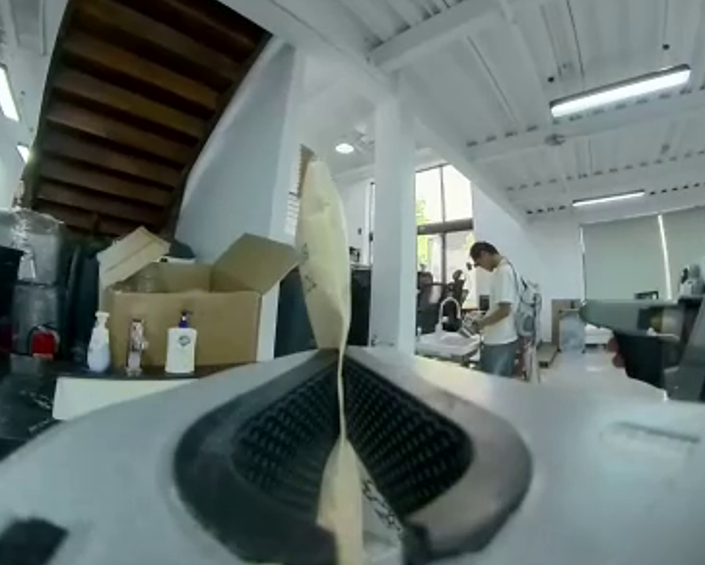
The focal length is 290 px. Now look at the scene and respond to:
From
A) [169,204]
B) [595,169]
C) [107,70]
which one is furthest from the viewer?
[595,169]

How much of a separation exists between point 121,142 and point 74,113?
41.3cm

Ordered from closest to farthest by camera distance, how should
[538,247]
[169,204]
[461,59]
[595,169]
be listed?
[461,59]
[169,204]
[595,169]
[538,247]

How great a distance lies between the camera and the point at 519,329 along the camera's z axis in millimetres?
1922

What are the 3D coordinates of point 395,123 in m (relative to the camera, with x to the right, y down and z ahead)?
(0.340, -1.178, 1.969)

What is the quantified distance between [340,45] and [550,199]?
474.5 centimetres

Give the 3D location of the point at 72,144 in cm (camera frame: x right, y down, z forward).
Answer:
(-214.7, -92.4, 150.7)

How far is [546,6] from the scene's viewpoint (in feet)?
3.80

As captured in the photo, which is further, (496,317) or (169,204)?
(169,204)

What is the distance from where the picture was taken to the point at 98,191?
76.92 inches

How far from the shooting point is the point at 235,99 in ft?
6.54

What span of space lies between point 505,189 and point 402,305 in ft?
12.85

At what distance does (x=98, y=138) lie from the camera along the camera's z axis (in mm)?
1604

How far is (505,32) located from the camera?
4.788 feet

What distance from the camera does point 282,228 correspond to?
148.2cm

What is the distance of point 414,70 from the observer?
195.0 cm

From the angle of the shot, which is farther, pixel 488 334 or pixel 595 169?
pixel 595 169

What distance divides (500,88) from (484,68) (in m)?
0.33

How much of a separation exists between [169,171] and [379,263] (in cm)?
193.9

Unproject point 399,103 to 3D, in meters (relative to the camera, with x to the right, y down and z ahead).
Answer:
(0.383, -1.352, 1.962)

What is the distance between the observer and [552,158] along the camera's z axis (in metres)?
3.37

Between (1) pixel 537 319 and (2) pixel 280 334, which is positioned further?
(1) pixel 537 319

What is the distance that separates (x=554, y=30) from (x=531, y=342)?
219.5 cm
